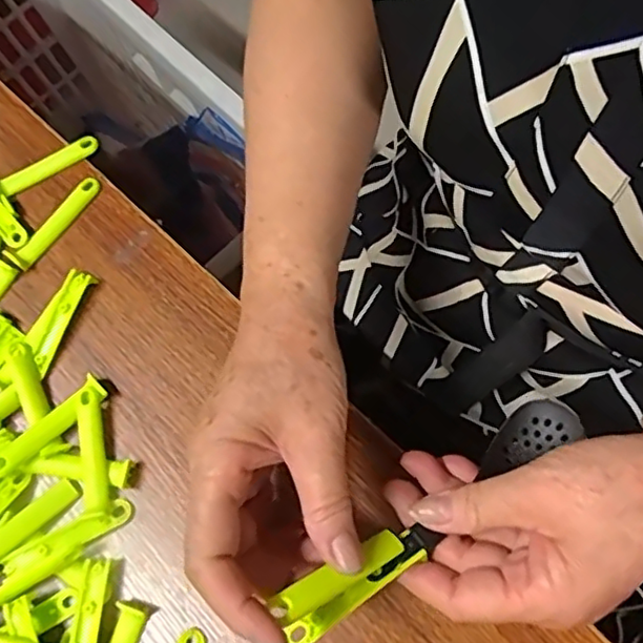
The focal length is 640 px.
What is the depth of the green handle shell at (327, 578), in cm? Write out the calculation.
Opposite edges: (273, 615), (400, 539)
Real size ≈ 6.6 cm
Size in the image = √((400 - 273)² + (615 - 539)²) = 148 px
Distance from the camera = focal length × real size / size in the image = 640 × 6.6 / 148 = 28.5 cm
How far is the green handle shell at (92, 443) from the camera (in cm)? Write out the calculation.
Opposite edges: (88, 388), (98, 511)
Real size ≈ 7.2 cm
Size in the image = √((98 - 88)² + (511 - 388)²) = 123 px
Distance from the camera = focal length × real size / size in the image = 640 × 7.2 / 123 = 37.5 cm
